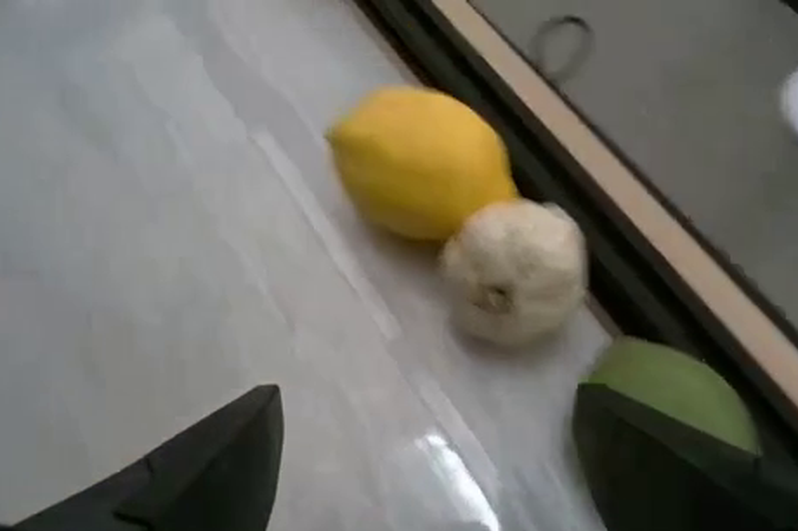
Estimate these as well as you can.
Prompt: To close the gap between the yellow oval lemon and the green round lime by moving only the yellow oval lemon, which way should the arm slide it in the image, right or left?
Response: Right.

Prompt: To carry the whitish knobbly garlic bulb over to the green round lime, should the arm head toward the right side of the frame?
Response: Yes.

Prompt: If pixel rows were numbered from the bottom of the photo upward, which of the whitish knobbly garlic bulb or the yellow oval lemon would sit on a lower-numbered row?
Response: The whitish knobbly garlic bulb.

